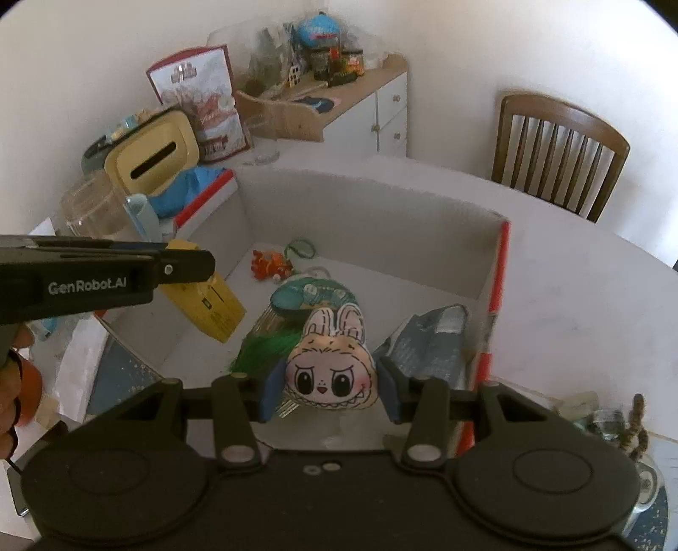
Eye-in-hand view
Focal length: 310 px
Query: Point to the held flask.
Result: Held flask not found.
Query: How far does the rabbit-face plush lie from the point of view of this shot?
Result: ~124 millimetres.
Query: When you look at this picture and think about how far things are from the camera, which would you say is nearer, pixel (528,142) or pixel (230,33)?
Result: Pixel (230,33).
